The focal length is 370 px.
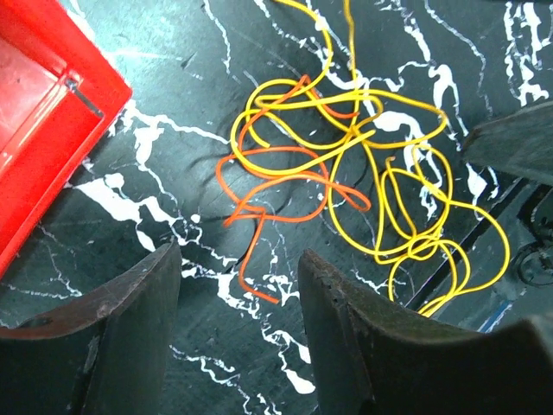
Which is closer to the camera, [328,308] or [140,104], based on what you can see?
[328,308]

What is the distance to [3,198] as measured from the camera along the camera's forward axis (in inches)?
4.59

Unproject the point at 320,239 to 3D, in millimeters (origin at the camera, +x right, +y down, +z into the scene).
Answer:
(25, 18, 221)

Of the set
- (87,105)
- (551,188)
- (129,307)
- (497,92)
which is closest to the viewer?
(129,307)

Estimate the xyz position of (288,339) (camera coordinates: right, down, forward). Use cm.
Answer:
(0.7, 7.8, 22.2)

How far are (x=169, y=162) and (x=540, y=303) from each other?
31.5 centimetres

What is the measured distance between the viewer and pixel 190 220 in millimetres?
187

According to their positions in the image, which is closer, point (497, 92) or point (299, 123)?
point (299, 123)

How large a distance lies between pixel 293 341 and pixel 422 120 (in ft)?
0.517

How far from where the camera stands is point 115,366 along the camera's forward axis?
7.4 cm

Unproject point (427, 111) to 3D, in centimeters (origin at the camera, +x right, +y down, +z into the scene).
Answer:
(9.3, -5.9, 24.2)

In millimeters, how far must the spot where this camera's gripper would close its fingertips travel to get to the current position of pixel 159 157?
65

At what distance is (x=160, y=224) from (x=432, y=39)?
19.6cm

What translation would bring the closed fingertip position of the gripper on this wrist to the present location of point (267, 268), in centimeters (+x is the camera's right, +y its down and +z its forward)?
(1.1, 1.5, 6.1)

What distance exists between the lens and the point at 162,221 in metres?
0.181

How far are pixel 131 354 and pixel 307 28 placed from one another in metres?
0.180

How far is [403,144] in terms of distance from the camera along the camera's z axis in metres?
0.237

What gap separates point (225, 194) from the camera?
7.59 inches

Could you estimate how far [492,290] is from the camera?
29.2cm

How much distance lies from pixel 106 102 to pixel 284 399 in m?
0.195

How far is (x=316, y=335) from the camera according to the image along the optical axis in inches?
4.52

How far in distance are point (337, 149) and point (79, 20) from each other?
143 millimetres

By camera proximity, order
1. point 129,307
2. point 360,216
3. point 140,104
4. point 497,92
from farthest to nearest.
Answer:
1. point 497,92
2. point 360,216
3. point 140,104
4. point 129,307

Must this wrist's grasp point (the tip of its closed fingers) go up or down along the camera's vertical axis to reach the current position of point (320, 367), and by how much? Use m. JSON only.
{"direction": "down", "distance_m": 0.027}

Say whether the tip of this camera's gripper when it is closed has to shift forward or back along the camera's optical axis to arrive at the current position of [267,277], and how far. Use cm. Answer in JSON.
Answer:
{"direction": "forward", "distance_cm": 6.2}

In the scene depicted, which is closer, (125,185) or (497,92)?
(125,185)

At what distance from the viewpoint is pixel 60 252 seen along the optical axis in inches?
6.41
